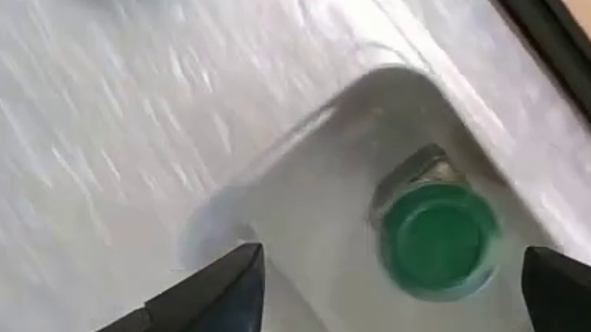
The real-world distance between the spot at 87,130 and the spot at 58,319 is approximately 12.6 centimetres.
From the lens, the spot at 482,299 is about 27.7 centimetres away.
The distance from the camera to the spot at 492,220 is 25.8 centimetres.
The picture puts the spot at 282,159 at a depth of 29.9 centimetres.
